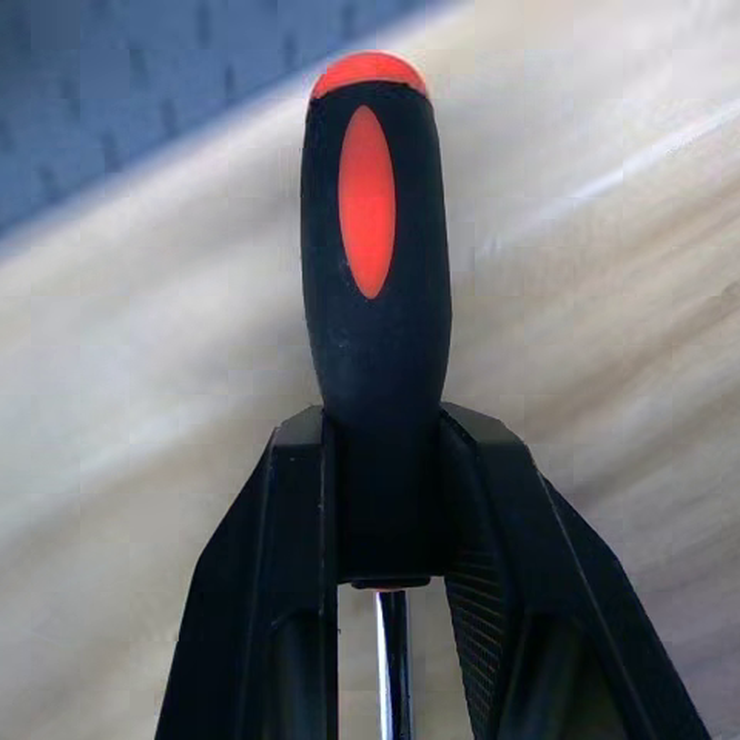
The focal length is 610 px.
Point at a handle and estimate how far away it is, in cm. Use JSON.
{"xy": [376, 273], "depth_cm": 8.4}
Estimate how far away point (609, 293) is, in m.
0.163
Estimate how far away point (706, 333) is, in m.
0.154
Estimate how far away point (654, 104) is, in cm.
18.0
